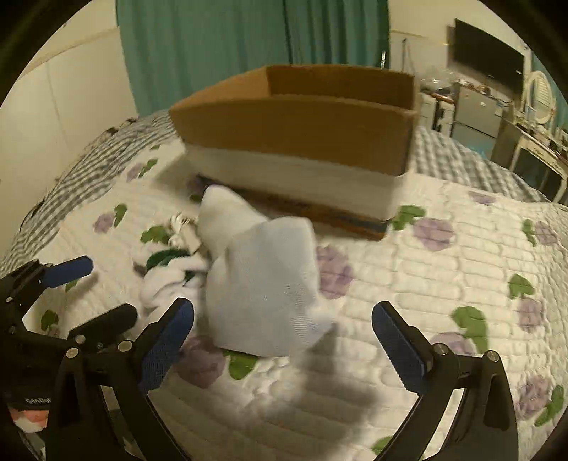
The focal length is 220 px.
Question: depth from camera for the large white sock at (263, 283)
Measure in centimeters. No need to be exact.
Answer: 10 cm

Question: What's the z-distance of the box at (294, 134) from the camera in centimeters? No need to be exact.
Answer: 13 cm

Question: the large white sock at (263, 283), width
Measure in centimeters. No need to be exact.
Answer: 6 cm

